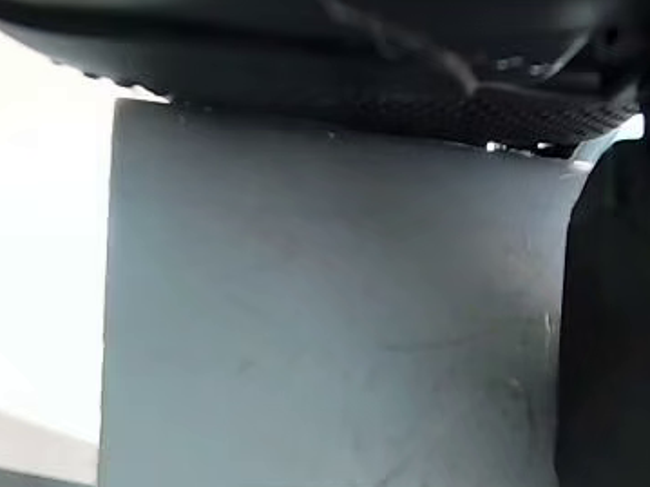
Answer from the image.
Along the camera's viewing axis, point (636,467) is 5 centimeters out.
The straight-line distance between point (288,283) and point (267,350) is 1 centimeter.
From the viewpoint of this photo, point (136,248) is 7 centimeters away.
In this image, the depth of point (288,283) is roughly 7 centimeters.
